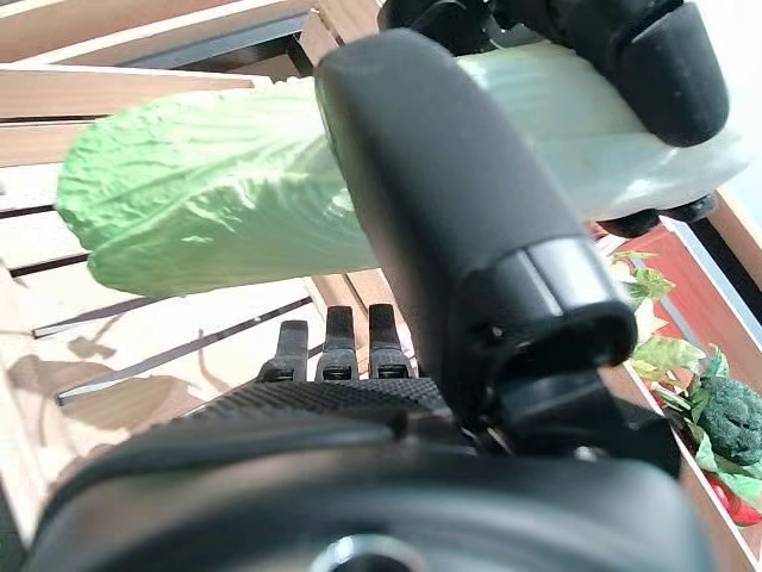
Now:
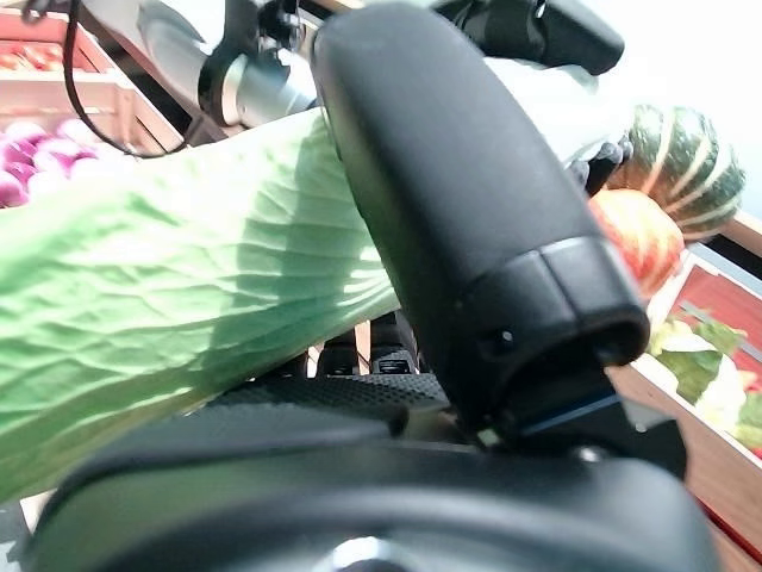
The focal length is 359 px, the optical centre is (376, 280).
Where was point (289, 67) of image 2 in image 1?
out of view
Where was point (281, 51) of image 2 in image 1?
out of view
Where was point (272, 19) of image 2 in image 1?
out of view
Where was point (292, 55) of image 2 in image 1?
out of view
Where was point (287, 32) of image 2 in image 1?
out of view
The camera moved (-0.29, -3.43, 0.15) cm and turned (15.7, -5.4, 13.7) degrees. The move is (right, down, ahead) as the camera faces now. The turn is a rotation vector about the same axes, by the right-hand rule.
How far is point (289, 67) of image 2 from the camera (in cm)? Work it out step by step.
In image 1: out of view, so can't triangulate
Depth by eye ≈ 18.9 cm
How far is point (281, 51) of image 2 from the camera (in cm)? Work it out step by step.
In image 1: out of view, so can't triangulate
Depth by eye ≈ 18.7 cm
